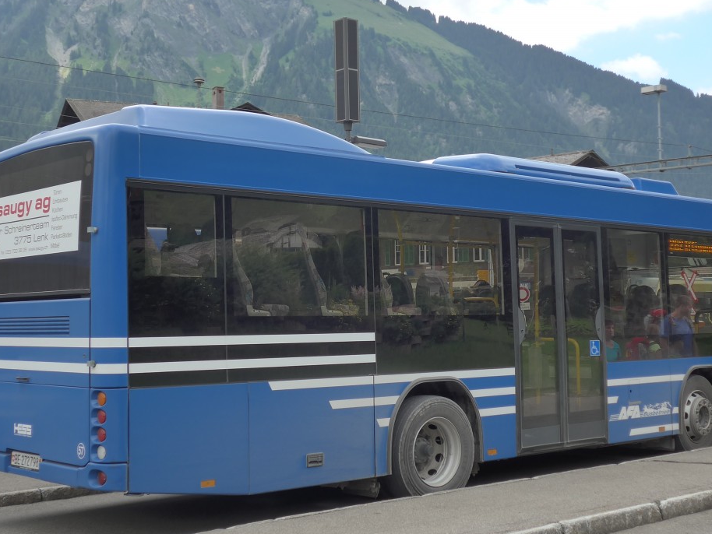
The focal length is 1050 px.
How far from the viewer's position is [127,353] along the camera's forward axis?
290 inches

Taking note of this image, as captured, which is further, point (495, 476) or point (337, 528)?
point (495, 476)

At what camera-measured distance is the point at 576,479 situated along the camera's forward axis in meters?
9.59

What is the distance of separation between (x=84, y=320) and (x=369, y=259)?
269 cm

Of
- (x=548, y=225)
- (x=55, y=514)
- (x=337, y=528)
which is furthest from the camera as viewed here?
(x=548, y=225)

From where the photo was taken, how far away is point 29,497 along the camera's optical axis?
9873mm

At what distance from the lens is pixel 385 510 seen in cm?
805

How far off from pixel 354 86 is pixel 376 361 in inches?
312

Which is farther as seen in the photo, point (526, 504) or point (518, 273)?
point (518, 273)

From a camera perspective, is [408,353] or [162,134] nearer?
[162,134]

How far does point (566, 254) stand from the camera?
11.1 metres

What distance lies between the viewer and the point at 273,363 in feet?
27.1

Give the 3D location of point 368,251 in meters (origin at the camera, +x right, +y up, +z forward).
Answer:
(0.11, 0.13, 9.16)

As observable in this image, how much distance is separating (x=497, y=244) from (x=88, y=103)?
44480 mm

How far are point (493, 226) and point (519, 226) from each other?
40 centimetres

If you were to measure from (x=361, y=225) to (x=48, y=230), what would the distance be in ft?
8.71

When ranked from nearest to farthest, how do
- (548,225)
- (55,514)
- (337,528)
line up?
1. (337,528)
2. (55,514)
3. (548,225)

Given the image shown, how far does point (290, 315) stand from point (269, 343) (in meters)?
0.33

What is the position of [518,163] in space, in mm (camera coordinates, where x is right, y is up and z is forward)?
(1701, 1089, 10963)

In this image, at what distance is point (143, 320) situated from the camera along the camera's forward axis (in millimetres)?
7480

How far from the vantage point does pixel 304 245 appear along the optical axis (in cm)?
866

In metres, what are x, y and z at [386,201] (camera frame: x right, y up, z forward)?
(0.28, 0.59, 9.37)

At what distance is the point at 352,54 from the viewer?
16458 millimetres
